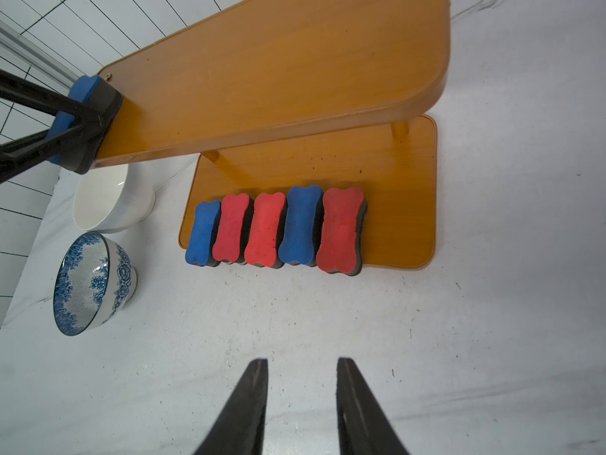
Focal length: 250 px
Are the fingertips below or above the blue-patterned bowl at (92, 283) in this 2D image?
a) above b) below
b
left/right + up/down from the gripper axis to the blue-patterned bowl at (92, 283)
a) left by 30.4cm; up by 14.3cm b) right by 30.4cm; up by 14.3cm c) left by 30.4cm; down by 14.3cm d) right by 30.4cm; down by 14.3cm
c
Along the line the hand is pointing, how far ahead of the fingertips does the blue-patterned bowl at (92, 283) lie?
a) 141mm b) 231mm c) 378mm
b
